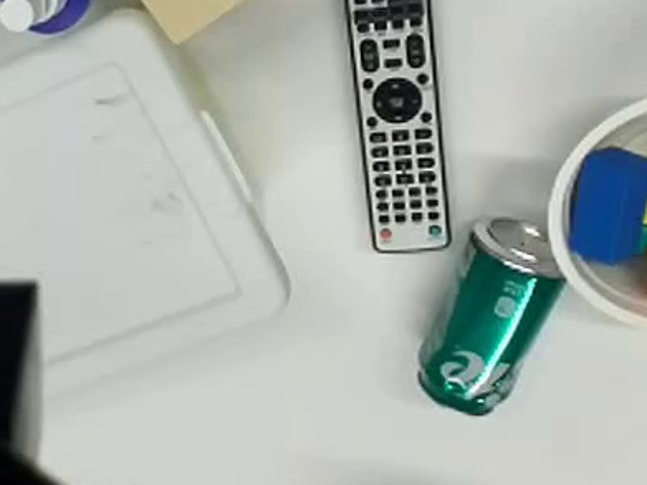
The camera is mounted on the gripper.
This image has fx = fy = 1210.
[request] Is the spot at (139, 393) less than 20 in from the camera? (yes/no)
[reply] no
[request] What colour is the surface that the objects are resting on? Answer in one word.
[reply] White
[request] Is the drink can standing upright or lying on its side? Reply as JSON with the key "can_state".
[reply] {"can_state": "lying on its side"}
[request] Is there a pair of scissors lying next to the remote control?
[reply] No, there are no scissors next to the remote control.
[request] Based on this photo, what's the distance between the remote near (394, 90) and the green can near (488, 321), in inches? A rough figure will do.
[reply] 6
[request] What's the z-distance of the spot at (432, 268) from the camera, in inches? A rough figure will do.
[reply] 33
